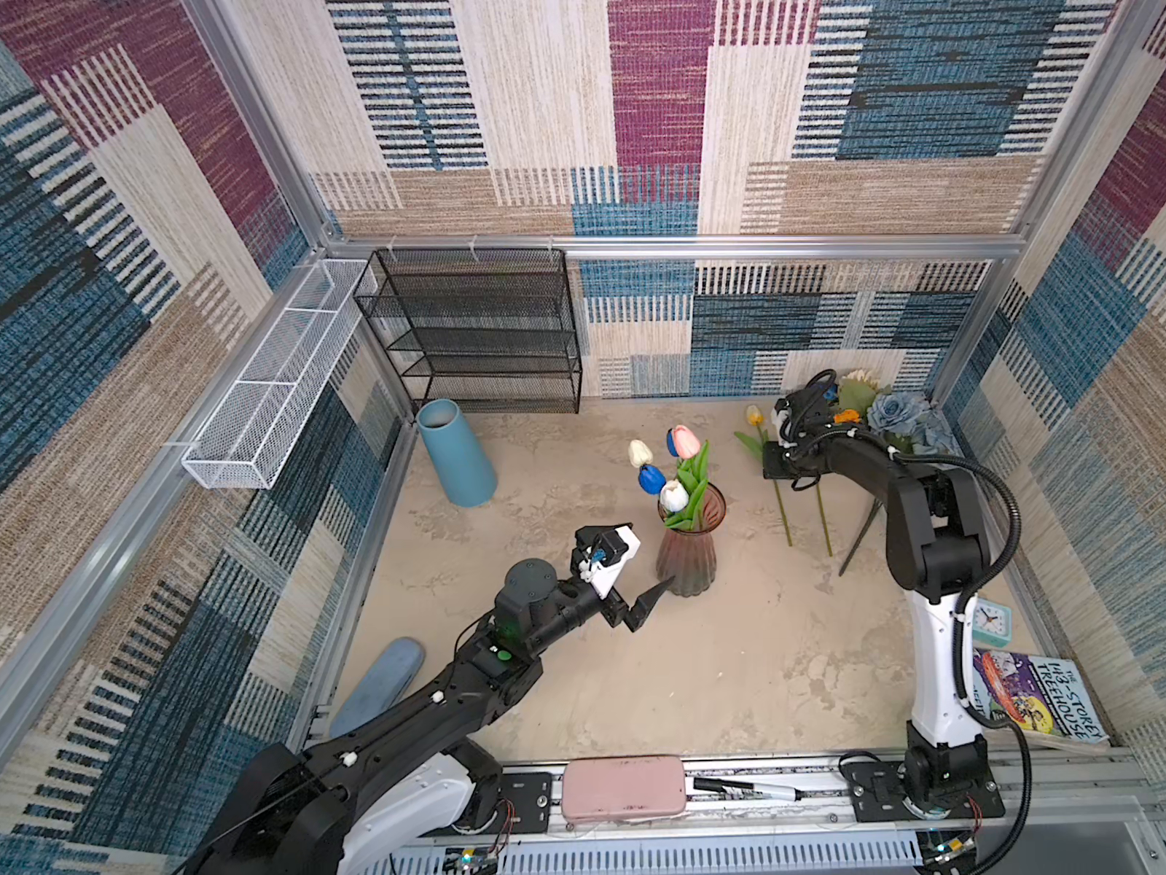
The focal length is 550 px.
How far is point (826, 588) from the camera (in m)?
0.956
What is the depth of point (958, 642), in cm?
62.1
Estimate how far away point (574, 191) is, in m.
0.912
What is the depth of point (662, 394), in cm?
128.0
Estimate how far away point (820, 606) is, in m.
0.945
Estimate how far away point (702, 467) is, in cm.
80.8
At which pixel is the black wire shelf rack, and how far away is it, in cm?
(495, 329), 113.2 cm
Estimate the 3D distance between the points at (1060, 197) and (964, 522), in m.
0.657
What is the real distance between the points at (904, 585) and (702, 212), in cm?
67.8
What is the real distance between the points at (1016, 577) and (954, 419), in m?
0.373
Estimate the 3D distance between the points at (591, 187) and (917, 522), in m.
0.708
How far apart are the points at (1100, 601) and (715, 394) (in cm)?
78.2
